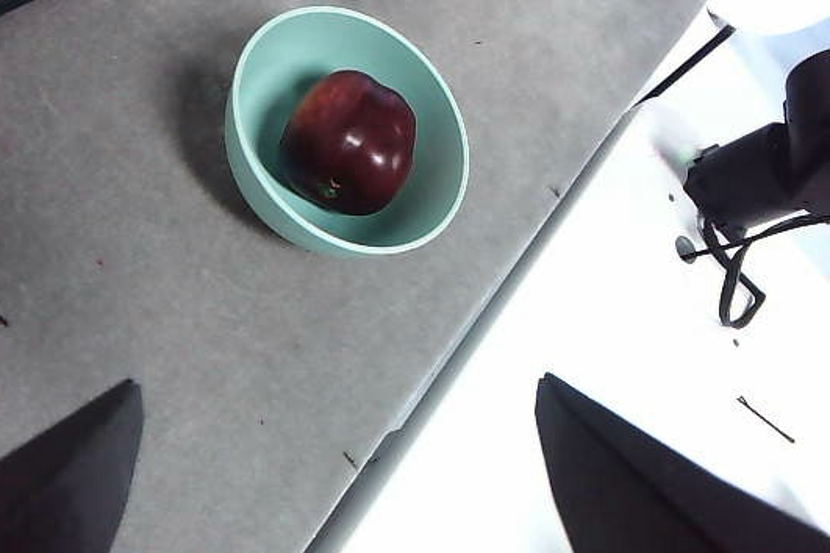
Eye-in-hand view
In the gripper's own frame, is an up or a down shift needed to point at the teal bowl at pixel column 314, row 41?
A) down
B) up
B
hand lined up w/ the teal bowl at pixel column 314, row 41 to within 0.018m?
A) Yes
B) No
B
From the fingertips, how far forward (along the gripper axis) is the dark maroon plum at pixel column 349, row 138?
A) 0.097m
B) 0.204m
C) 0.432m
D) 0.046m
B
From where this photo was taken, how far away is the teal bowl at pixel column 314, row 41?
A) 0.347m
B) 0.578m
A
